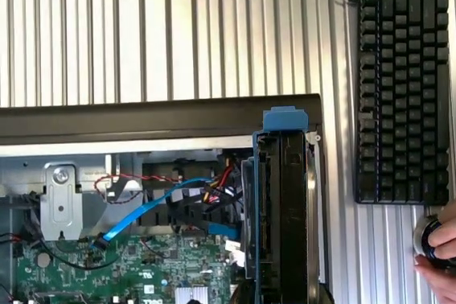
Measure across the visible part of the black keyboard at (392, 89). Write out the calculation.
Physical span ≈ 12.1 cm
Edge pixels: (359, 89), (448, 91)
Apparent span = √((448 − 359)² + (91 − 89)²) = 89 px
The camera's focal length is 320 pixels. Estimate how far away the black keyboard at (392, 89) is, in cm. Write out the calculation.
Distance = focal length × physical span ÷ apparent span = 320 × 12.1 ÷ 89 = 43.5 cm
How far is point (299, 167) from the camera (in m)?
0.12
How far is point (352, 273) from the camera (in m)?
0.45
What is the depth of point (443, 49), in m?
0.42
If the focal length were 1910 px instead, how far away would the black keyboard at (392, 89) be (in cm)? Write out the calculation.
Distance = focal length × physical span ÷ apparent span = 1910 × 12.1 ÷ 89 = 259.7 cm
